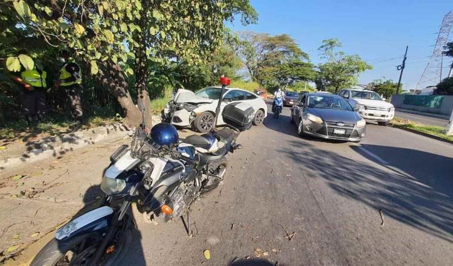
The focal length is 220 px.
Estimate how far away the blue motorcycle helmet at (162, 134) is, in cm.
231.4
